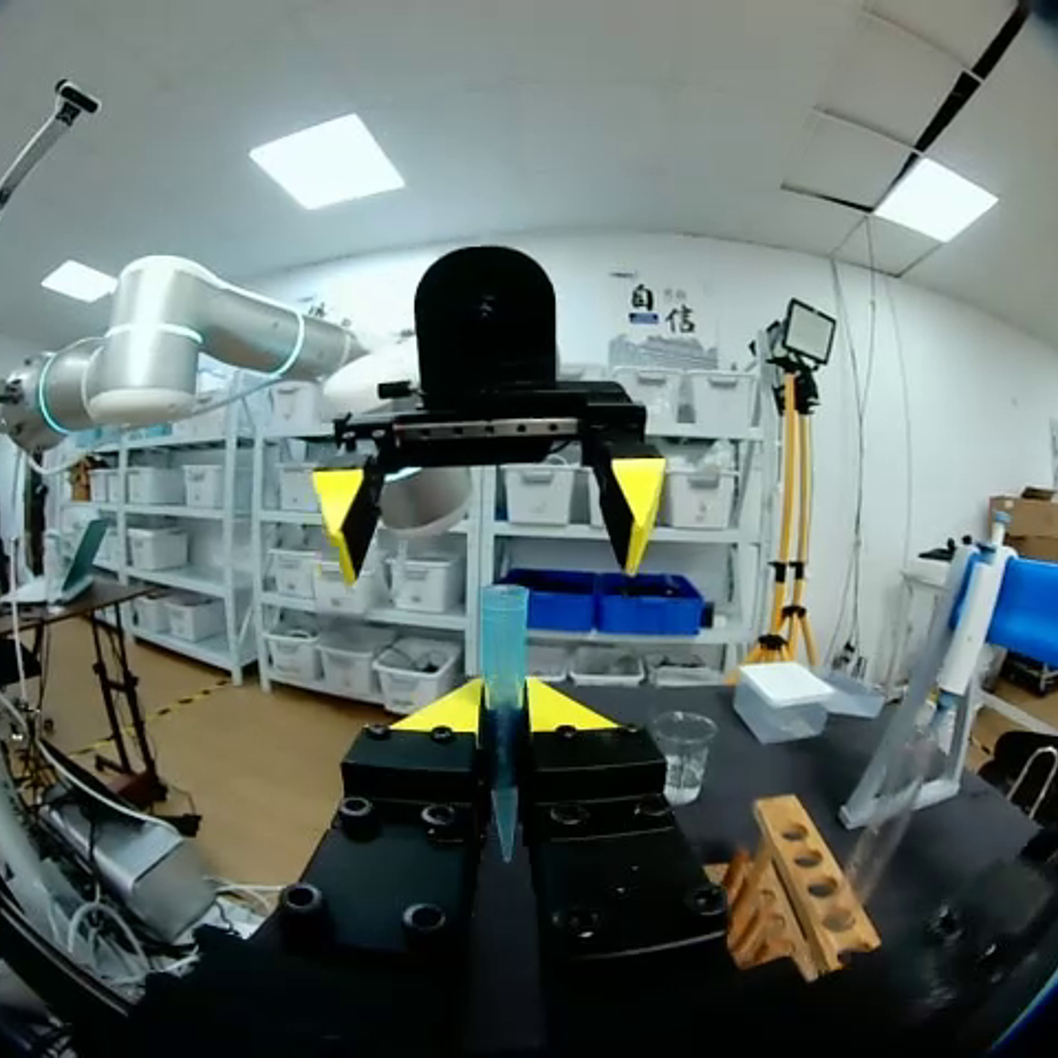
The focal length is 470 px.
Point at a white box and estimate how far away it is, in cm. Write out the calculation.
Location: (538, 486)
Edges: (508, 493), (571, 493)
Apparent size = 571 − 508 = 63 px
Real size ≈ 24.7 cm
Distance = focal length × real size ÷ apparent size = 470 × 24.7 ÷ 63 = 184.3 cm
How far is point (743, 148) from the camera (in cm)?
136.7
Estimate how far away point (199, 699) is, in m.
1.838
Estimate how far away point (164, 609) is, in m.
2.357
